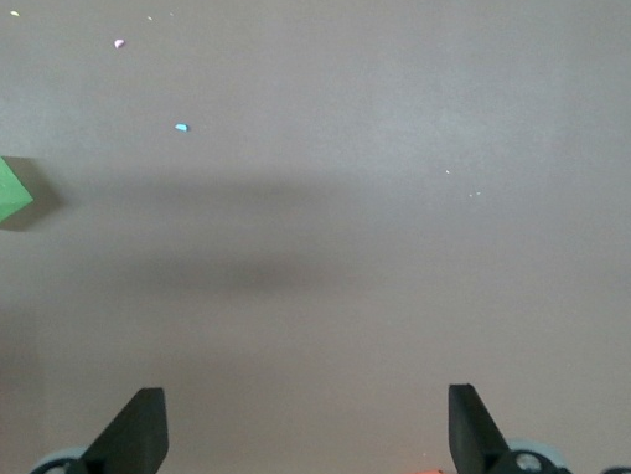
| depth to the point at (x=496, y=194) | 50.9 centimeters |
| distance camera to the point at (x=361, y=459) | 56.7 centimeters |
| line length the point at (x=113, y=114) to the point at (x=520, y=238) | 46.0 centimeters |
